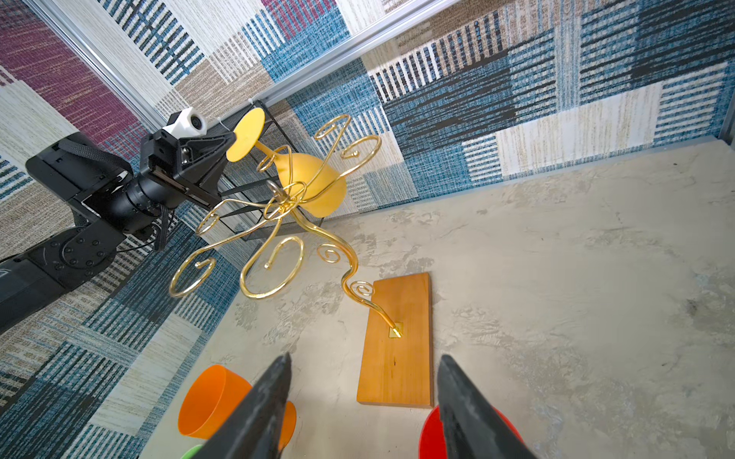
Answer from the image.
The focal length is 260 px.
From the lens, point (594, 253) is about 40.6 centimetres away.
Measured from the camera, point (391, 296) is 51.1 centimetres away.
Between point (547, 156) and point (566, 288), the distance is 30.3 centimetres.
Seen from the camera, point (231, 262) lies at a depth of 91.6 centimetres.
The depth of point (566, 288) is 39.4 centimetres.
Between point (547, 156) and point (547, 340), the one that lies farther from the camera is point (547, 156).
